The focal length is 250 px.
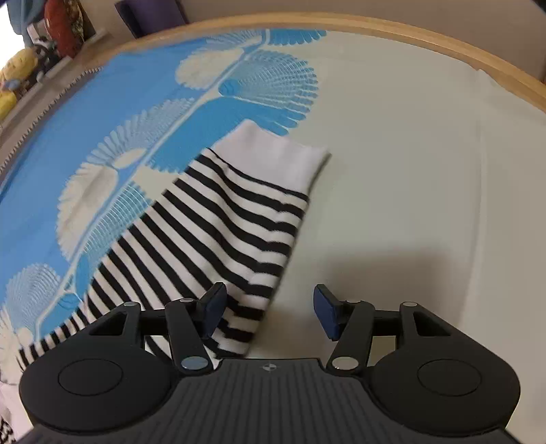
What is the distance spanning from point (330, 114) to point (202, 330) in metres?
0.221

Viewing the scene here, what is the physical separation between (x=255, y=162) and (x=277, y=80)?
141 mm

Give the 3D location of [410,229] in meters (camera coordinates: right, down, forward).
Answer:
(0.095, 0.000, 0.158)

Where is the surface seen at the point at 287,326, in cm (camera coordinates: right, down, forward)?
(1.0, 6.0, 14.8)

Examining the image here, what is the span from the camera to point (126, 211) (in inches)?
9.13

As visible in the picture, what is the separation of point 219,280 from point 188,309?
8.1 cm

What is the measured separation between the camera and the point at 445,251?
5.67 inches

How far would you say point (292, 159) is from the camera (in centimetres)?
21.0

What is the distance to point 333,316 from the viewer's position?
95mm

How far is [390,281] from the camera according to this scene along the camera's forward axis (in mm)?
146

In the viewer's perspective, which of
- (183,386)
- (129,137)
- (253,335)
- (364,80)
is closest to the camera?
(183,386)

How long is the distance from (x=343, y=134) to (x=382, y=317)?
17.5cm

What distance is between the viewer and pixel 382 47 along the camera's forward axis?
0.278 metres

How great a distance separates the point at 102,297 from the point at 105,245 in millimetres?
65

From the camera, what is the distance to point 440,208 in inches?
6.25

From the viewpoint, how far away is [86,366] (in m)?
0.045

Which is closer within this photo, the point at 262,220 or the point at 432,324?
the point at 432,324

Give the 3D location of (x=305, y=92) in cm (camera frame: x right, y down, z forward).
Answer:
(3.7, -15.1, 25.4)

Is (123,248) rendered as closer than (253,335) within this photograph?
No

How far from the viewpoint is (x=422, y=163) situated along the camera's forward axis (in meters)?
0.179

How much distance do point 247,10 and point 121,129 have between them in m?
0.735

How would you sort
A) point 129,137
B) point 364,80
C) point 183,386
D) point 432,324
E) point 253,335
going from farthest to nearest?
point 129,137, point 364,80, point 253,335, point 432,324, point 183,386
